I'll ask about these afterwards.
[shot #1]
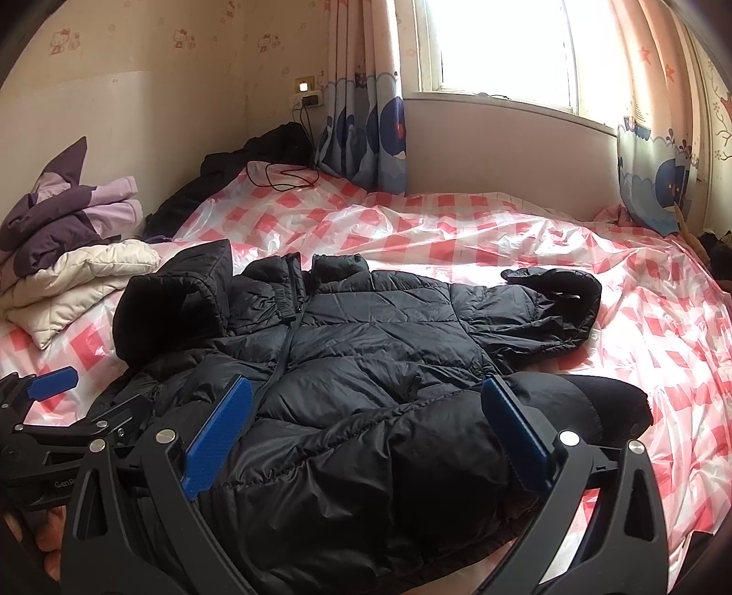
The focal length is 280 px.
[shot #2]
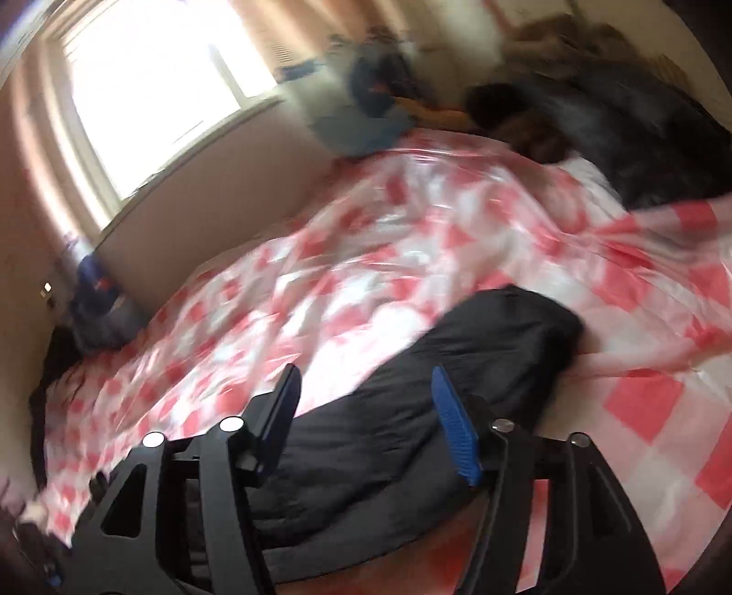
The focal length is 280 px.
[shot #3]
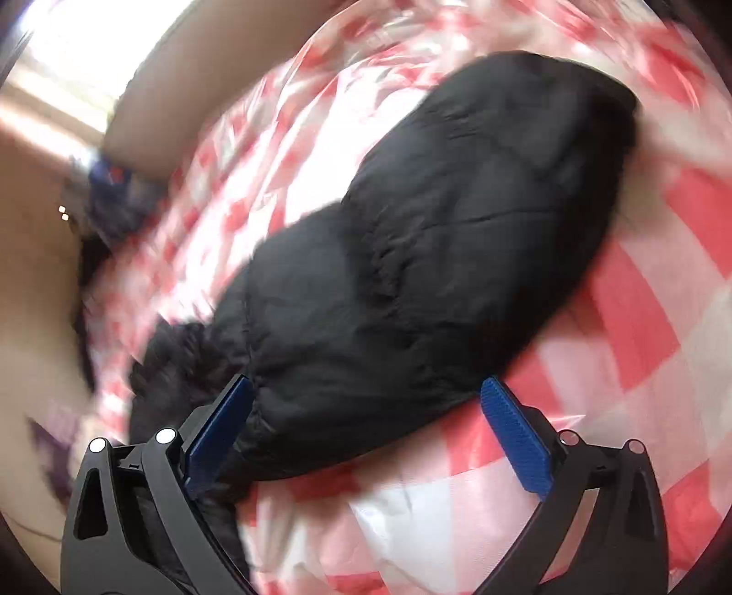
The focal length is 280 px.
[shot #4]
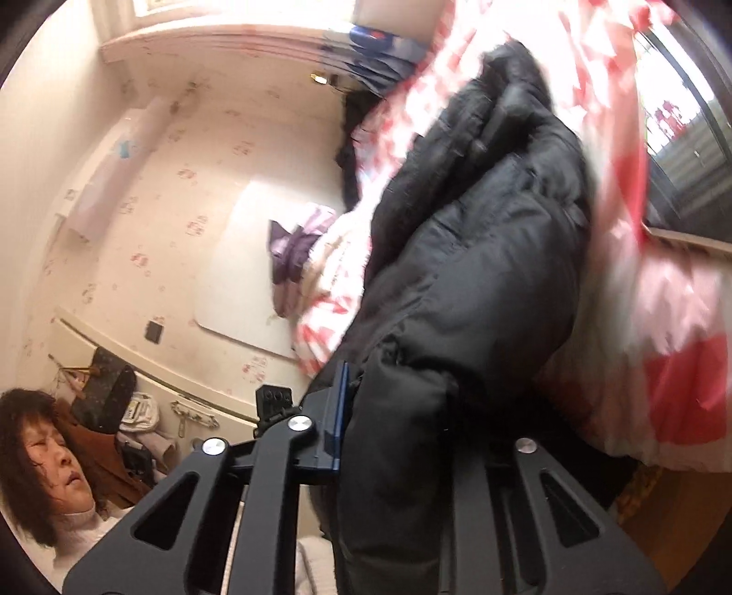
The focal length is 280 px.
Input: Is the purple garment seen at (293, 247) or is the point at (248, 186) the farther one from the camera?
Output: The point at (248, 186) is more distant.
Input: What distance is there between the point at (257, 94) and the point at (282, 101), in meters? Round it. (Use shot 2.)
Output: Just about 0.09 m.
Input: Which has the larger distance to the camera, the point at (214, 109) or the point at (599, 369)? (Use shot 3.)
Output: Farther: the point at (214, 109)
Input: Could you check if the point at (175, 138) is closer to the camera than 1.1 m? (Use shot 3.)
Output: yes
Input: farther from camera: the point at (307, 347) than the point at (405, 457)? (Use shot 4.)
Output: yes
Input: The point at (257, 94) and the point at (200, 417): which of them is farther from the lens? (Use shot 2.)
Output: The point at (257, 94).
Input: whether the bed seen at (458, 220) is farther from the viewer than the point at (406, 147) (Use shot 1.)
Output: no
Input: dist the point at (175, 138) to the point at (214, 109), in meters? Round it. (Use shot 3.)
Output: 0.17 m or so.
